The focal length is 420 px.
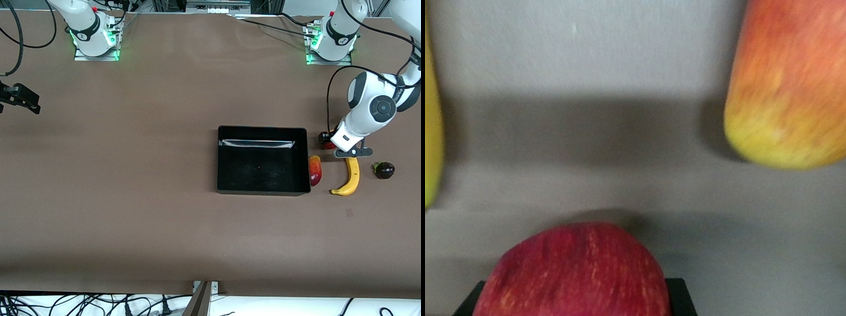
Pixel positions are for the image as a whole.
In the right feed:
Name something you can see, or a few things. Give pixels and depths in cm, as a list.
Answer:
- apple (570, 309): 11.4 cm

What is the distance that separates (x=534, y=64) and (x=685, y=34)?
6.0 cm

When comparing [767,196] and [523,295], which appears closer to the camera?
[523,295]

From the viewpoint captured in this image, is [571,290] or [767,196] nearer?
[571,290]

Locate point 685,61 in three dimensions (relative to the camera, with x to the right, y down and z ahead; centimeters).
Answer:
(1.9, -3.8, 16.3)

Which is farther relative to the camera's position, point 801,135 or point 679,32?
point 679,32

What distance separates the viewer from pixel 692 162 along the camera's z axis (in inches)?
6.93

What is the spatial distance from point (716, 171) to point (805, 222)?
4.7cm

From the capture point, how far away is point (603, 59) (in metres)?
0.162

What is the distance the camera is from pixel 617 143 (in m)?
0.172

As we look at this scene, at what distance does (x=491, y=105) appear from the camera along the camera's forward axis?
165mm

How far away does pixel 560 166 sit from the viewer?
0.570ft

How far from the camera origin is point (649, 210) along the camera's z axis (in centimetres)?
18.2

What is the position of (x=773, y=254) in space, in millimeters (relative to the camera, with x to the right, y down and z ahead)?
(61, 43, 191)

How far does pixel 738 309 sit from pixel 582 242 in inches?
3.86

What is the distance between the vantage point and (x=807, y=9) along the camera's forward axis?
0.115 meters

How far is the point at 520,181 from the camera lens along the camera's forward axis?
17.5 cm

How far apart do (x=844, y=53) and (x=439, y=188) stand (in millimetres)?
158
